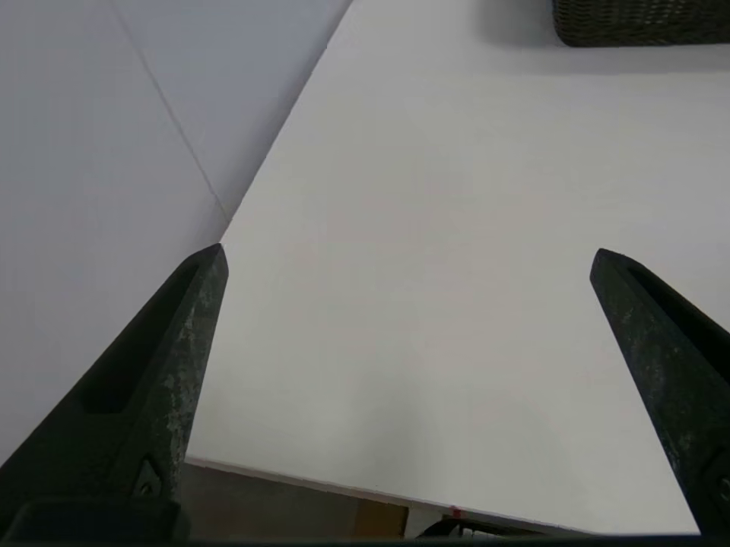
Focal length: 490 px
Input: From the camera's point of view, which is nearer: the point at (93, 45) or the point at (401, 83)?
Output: The point at (93, 45)
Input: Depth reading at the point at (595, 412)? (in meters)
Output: ~0.247 m
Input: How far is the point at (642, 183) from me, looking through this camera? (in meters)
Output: ~0.342 m
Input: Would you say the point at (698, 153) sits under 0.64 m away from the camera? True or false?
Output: True
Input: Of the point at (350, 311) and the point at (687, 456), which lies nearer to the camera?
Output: The point at (687, 456)
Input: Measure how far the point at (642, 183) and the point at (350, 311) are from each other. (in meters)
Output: ~0.225 m
